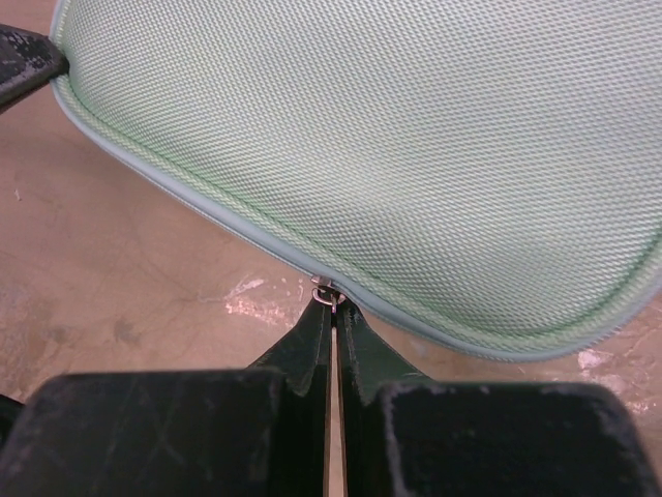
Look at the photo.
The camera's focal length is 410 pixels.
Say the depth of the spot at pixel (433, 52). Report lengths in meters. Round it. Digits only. 0.12
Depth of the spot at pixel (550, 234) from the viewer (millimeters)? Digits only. 106
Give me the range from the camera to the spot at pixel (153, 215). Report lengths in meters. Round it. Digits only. 0.25
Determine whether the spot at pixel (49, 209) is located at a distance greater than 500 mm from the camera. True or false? False
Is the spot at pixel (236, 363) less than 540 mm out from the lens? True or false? True
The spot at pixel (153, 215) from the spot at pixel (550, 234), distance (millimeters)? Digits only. 226
